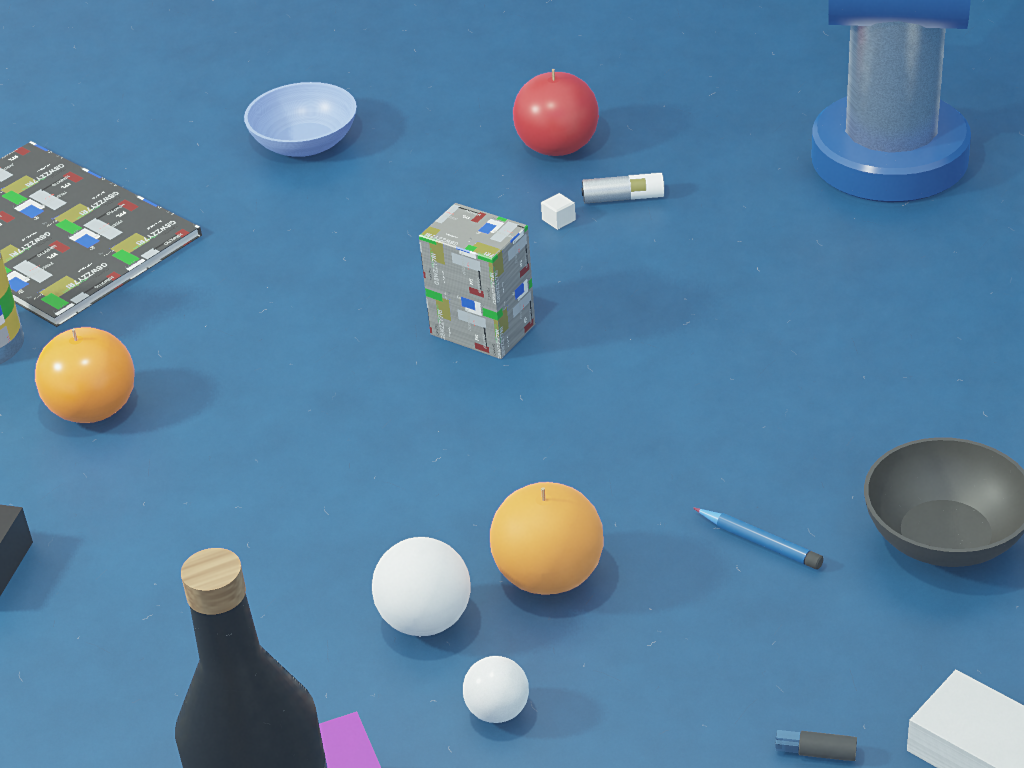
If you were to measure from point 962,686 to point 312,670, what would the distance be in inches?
16.82

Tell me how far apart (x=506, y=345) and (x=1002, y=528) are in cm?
42.0

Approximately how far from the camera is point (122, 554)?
4.749ft

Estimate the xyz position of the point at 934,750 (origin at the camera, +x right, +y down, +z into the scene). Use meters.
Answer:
(0.262, 0.227, 1.240)

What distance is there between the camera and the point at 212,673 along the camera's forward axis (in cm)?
102.4

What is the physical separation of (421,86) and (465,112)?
2.67 inches

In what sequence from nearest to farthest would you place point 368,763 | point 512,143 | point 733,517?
point 368,763
point 733,517
point 512,143

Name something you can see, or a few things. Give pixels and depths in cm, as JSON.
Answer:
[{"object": "ball", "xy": [421, 586], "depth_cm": 132.1}, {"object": "pen", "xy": [764, 538], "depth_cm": 140.2}]

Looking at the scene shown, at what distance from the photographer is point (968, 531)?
140.2 cm

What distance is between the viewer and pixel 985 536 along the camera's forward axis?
139.6cm

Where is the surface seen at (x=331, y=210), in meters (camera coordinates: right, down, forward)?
(-0.160, -0.154, 1.773)

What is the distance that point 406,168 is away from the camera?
1817mm

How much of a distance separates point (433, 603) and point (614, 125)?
0.668 m

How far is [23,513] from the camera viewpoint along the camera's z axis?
1.444 metres

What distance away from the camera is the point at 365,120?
1.886 meters

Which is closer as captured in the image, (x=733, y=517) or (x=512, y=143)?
(x=733, y=517)

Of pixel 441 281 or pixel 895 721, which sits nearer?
pixel 895 721

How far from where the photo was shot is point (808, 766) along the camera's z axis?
1255 mm
